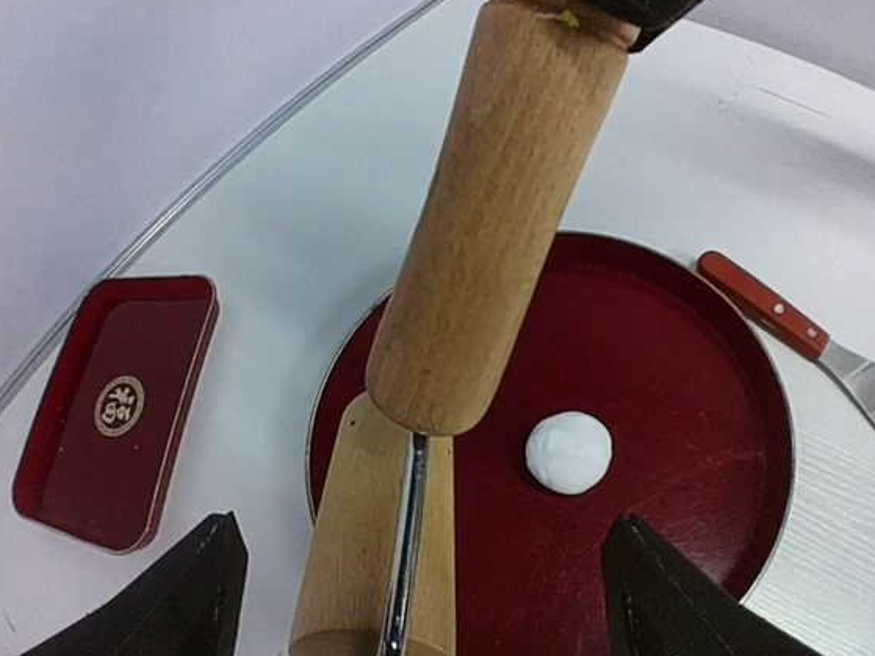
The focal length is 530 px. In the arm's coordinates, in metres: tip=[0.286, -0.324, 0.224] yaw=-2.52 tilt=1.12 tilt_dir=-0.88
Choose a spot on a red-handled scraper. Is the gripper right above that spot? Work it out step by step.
Red-handled scraper: pixel (819, 351)
Spot straight below the gripper: (443, 553)
Gap right in the image ≈ 0.240 m
Gap up in the image ≈ 0.124 m
Image right, in the arm's axes = (cos(yaw), sin(yaw)) = (cos(-2.52), sin(-2.52)) = (-0.813, -0.582)
Image up, in the arm's axes = (-sin(yaw), cos(yaw)) = (0.582, -0.813)
Move = gap right × image right + gap up × image up = 0.240 × (-0.813, -0.582) + 0.124 × (0.582, -0.813) = (-0.123, -0.240) m
Goal = tip + move = (0.286, -0.324) + (-0.123, -0.240) = (0.163, -0.564) m
Distance to move = √((-0.123)² + (-0.240)²) = 0.270 m
Lined up (within 0.02 m)? 0.270 ≥ 0.02, so no
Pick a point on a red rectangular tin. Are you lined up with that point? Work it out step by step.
Red rectangular tin: pixel (111, 407)
Spot straight below the gripper: (443, 553)
Gap right in the image ≈ -0.309 m
Gap up in the image ≈ 0.133 m
Image right, in the arm's axes = (cos(yaw), sin(yaw)) = (cos(-2.52), sin(-2.52)) = (-0.813, -0.582)
Image up, in the arm's axes = (-sin(yaw), cos(yaw)) = (0.582, -0.813)
Move = gap right × image right + gap up × image up = -0.309 × (-0.813, -0.582) + 0.133 × (0.582, -0.813) = (0.329, 0.072) m
Goal = tip + move = (0.286, -0.324) + (0.329, 0.072) = (0.615, -0.252) m
Distance to move = √(0.329² + 0.072²) = 0.337 m
Lined up (within 0.02 m)? 0.337 ≥ 0.02, so no
